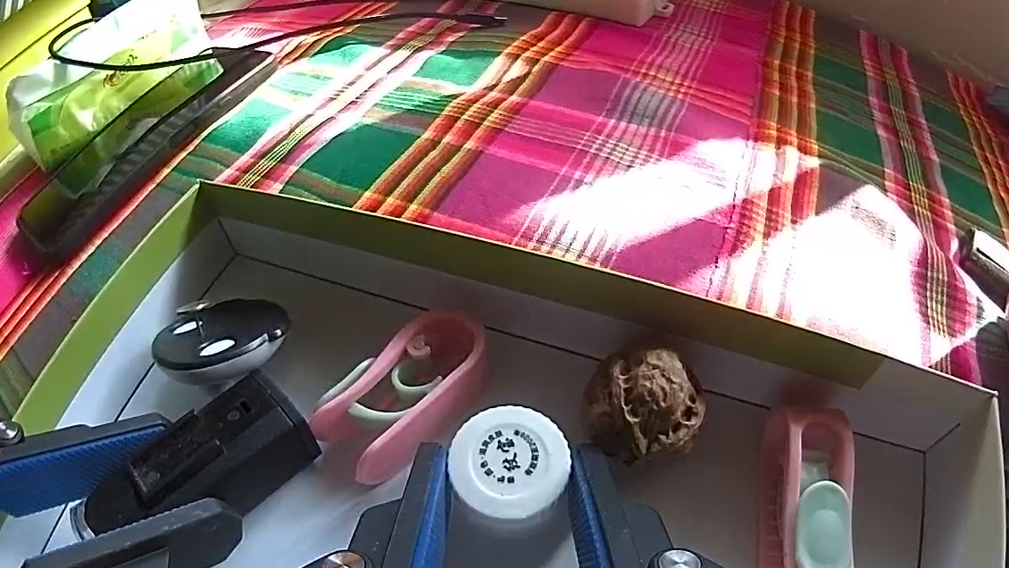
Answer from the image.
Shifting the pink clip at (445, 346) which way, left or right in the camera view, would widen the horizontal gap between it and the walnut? left
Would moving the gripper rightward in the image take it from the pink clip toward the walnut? yes
